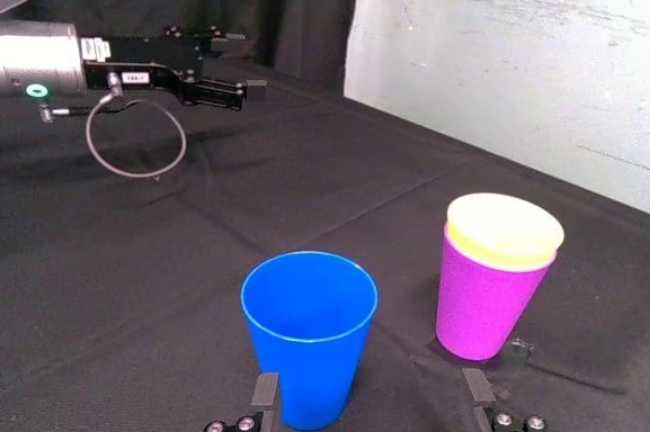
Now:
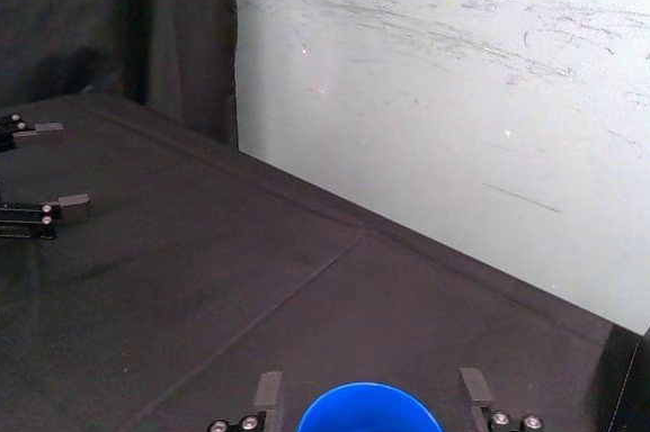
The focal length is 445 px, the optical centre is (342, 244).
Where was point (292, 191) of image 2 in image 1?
[403, 128]
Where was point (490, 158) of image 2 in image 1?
[586, 119]
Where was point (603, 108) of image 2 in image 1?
out of view
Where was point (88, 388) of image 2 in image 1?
[255, 227]
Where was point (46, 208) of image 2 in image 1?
[239, 85]
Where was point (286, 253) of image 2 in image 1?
[402, 166]
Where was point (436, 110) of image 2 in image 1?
[535, 76]
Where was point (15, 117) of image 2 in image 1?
[212, 27]
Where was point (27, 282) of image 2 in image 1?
[200, 166]
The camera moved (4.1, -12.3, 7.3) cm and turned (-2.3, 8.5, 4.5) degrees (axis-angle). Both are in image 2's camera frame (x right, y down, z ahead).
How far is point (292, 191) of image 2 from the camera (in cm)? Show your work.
Same point in image 1: (403, 128)
Lens distortion: small
Corrected for the turn = (403, 128) rotated by (2.3, -8.5, -4.5) degrees = (327, 108)
Shift in y = 108 - 191 = -83 px
Pixels from centre = 108 - 244 = -136 px
Depth = (focal length * move down - pixels from centre * move ahead) / shift = (445 * (-12.3) - (-136) * 7.3) / (-83) = (-5473.5 - (-992.8)) / (-83) = -4480.7 / (-83) = 54.0 cm
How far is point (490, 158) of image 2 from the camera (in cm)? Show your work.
Same point in image 1: (586, 119)
Lens distortion: small
Corrected for the turn = (586, 119) rotated by (2.3, -8.5, -4.5) degrees = (498, 93)
Shift in y = 93 - 158 = -65 px
Pixels from centre = 93 - 244 = -151 px
Depth = (focal length * move down - pixels from centre * move ahead) / shift = (445 * (-12.3) - (-151) * 7.3) / (-65) = (-5473.5 - (-1102.3)) / (-65) = -4371.2 / (-65) = 67.2 cm
